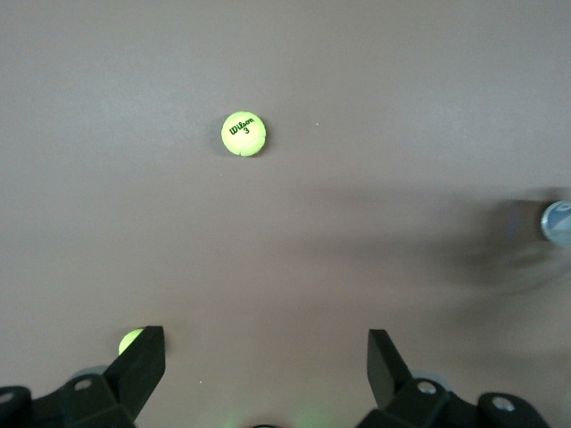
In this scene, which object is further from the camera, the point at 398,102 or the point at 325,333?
the point at 325,333

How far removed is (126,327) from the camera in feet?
2.08

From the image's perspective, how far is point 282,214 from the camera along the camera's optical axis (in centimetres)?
60.8

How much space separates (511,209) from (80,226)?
0.77 metres

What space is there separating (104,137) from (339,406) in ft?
2.18

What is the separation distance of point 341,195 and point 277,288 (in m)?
0.20

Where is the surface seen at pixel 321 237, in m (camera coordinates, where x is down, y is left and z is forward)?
(0.035, -0.060, 0.620)

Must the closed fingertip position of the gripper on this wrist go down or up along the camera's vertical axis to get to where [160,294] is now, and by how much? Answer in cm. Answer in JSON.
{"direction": "down", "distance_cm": 7.7}

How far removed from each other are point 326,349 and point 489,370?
0.34 metres

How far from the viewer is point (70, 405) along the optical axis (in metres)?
0.10

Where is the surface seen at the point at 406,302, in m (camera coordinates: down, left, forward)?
(0.161, -0.224, 0.654)

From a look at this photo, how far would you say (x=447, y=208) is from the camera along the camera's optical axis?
0.62 metres

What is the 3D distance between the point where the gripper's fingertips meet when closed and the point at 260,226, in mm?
450

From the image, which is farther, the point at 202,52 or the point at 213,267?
the point at 213,267

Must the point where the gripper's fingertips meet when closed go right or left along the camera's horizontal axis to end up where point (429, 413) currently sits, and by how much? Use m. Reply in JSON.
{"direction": "right", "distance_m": 0.050}

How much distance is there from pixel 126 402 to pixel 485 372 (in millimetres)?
773

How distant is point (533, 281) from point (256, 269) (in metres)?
0.53

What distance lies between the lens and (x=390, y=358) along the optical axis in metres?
0.12

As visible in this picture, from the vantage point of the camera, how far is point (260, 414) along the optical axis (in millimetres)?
683

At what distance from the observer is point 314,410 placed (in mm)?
689

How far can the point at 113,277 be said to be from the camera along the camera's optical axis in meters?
0.61

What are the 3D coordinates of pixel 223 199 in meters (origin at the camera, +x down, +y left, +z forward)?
(-0.032, 0.112, 0.597)

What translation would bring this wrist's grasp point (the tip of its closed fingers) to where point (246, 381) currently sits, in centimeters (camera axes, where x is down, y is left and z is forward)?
(25.5, 7.0, 50.3)

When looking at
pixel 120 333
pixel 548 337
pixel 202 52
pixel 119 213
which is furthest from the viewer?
pixel 548 337

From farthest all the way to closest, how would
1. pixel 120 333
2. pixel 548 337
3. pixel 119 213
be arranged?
pixel 548 337, pixel 120 333, pixel 119 213

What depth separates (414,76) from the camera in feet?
1.89

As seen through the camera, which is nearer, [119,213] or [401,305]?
[119,213]
